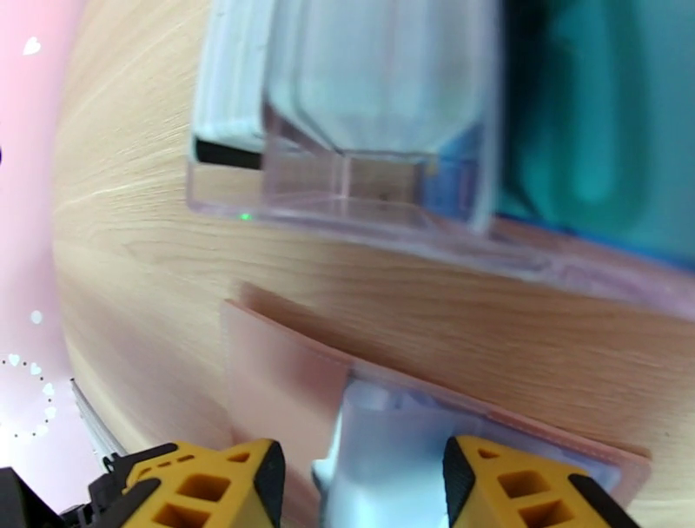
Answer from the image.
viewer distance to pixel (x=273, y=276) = 12.6 cm
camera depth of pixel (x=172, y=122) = 15.0 cm
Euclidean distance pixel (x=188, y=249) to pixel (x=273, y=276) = 5.6 cm
